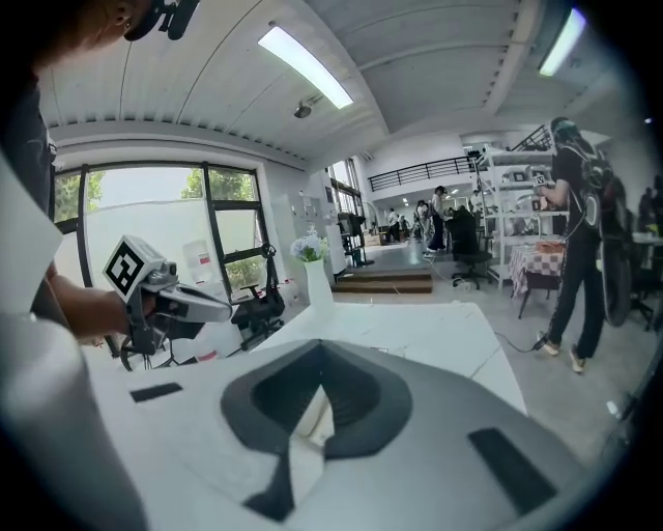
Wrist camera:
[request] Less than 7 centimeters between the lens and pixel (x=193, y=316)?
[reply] Nope.
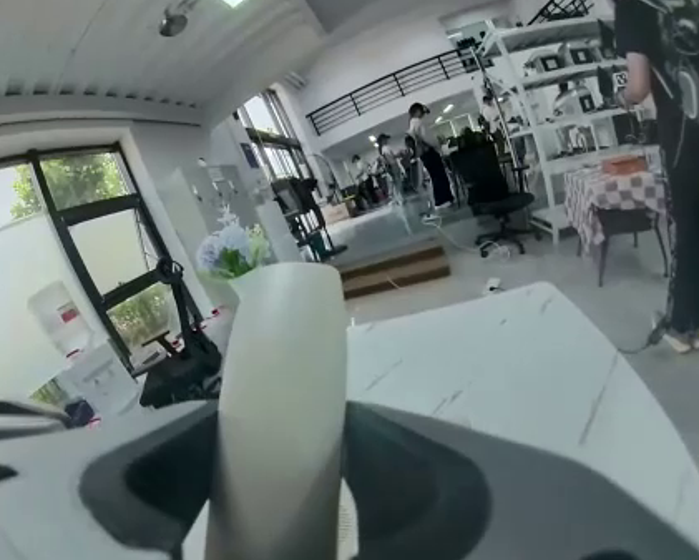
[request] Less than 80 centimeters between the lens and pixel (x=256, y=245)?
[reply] Yep.
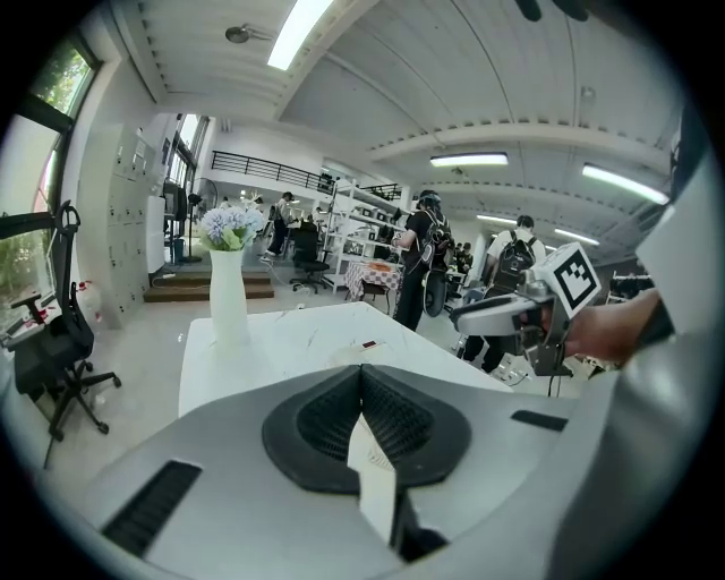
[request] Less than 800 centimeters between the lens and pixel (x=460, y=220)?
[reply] Yep.
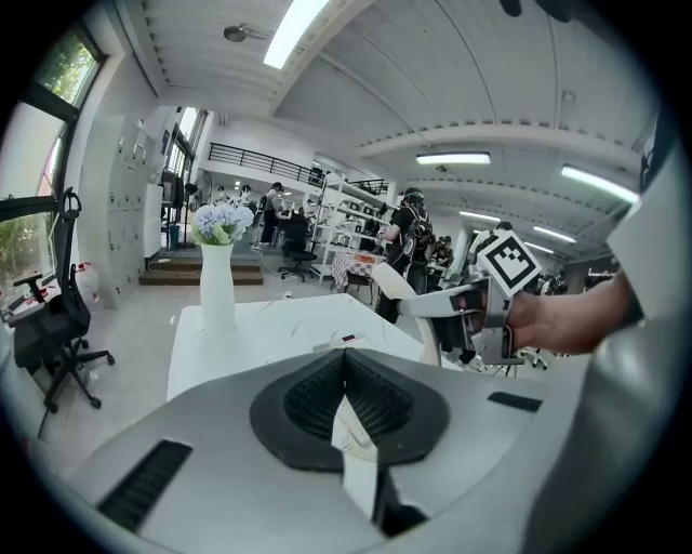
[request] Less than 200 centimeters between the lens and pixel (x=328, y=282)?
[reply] Nope.
